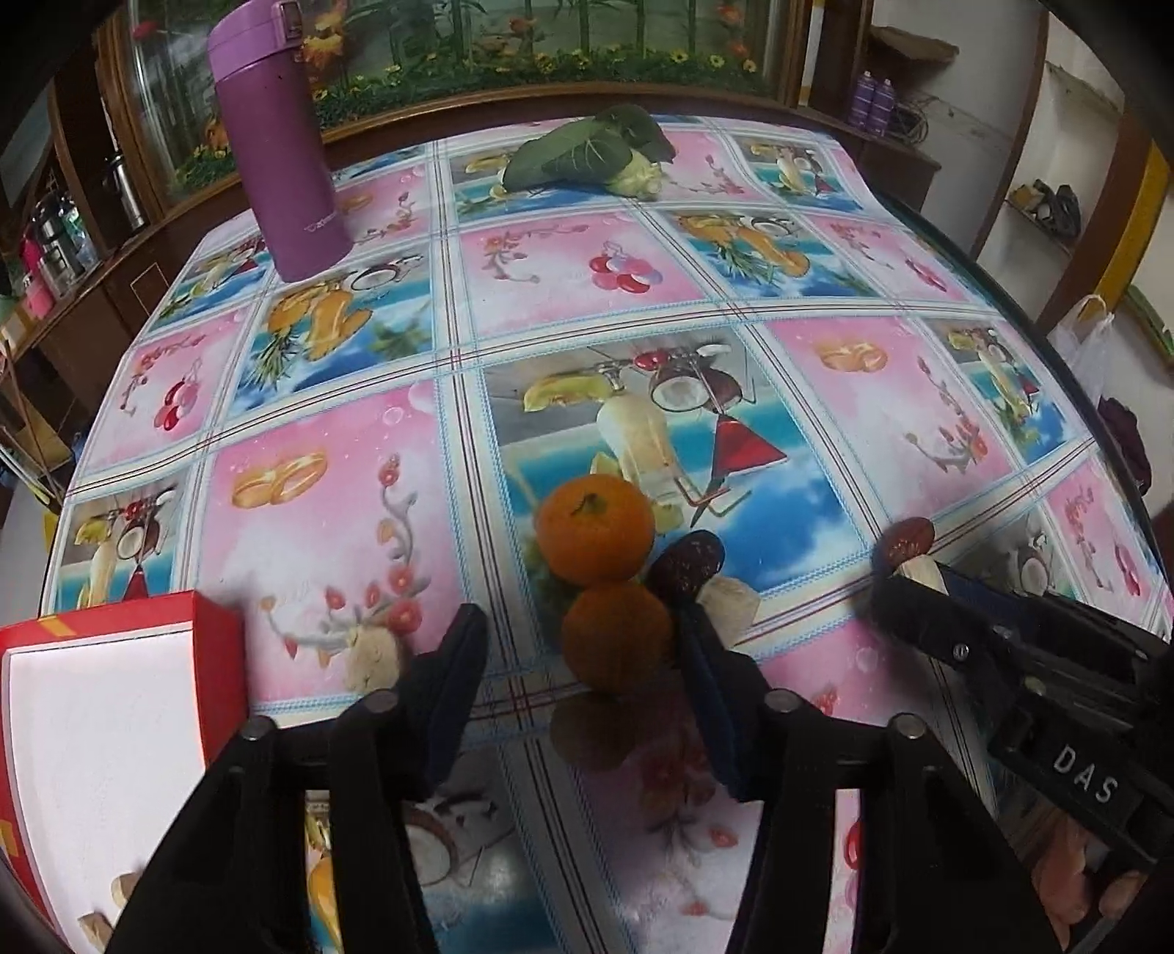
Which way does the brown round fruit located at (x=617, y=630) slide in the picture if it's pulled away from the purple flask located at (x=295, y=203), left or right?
right

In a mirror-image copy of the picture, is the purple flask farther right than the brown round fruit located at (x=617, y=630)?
yes

